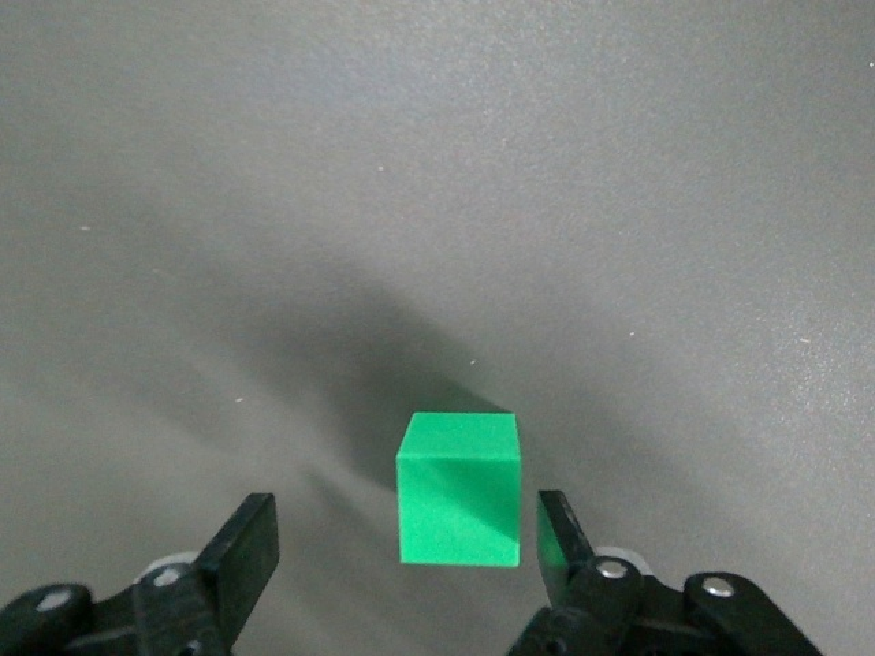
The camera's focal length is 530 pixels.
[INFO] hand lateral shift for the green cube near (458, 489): Right 0.015m.
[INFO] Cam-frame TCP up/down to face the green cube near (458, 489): Up.
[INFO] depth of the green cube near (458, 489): 0.148m.
